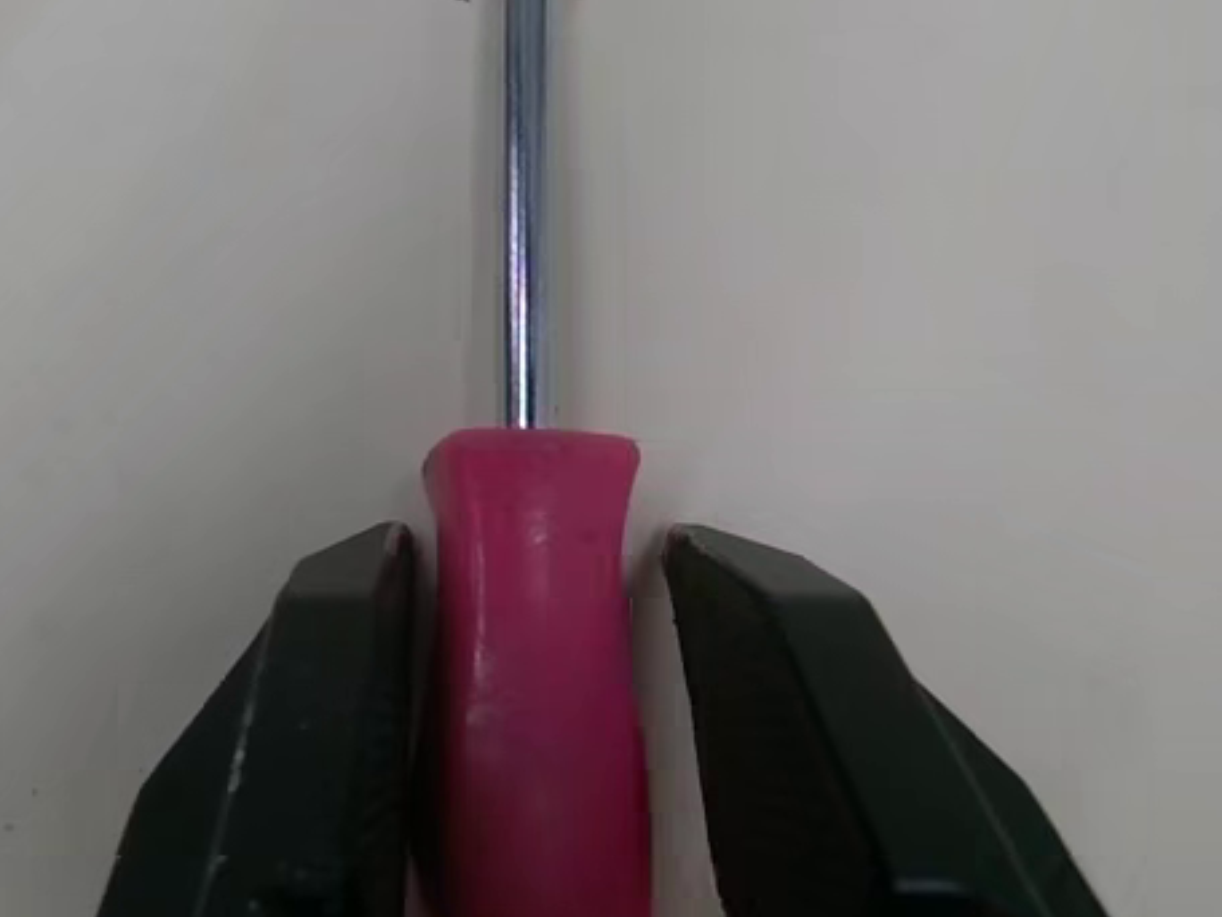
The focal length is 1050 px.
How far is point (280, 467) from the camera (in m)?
0.099
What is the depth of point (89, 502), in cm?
9.8
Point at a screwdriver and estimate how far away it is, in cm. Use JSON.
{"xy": [542, 872], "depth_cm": 8.1}
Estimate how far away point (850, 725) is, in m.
0.065
